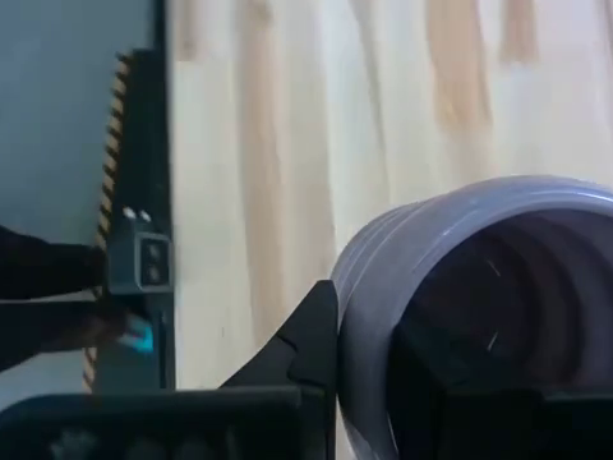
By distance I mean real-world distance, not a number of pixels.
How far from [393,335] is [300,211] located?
0.271 m

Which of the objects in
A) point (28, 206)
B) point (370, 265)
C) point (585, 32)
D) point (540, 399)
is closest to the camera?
point (540, 399)

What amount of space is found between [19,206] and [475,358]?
5.198ft

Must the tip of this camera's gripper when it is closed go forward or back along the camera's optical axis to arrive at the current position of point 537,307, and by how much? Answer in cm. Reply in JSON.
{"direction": "forward", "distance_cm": 3.2}

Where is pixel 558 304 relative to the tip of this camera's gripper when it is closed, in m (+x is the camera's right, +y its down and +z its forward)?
(0.067, 0.006, 0.023)

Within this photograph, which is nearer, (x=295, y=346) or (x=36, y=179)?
(x=295, y=346)

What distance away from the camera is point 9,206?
135.2cm

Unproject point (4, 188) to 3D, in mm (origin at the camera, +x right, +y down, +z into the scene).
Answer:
(-965, -133, 1366)

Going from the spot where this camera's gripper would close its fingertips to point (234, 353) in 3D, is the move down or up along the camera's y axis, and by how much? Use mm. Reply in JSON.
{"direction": "down", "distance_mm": 82}

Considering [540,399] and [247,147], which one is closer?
[540,399]

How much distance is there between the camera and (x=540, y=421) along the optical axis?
0.039 m

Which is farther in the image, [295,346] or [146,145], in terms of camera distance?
[146,145]

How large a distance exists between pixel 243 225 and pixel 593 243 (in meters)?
0.280

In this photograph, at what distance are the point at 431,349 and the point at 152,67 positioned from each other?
15.75 inches

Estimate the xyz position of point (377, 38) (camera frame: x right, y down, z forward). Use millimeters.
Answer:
(61, -164, 355)

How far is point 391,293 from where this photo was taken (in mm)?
83

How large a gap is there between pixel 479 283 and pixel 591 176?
0.229 m

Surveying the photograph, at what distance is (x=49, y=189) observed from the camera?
4.380ft

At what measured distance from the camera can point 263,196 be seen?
14.02 inches

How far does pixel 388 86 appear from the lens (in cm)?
34.8

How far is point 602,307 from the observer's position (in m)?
0.116

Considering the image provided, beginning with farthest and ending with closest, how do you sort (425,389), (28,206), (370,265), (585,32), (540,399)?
(28,206)
(585,32)
(370,265)
(425,389)
(540,399)

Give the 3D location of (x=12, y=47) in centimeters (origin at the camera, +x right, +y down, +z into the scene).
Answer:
(-99.1, -61.4, 143.7)

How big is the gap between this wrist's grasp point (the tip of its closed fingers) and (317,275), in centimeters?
23.2

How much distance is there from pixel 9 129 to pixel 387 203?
1512mm

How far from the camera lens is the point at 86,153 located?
1329 millimetres

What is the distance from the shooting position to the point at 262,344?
1.117ft
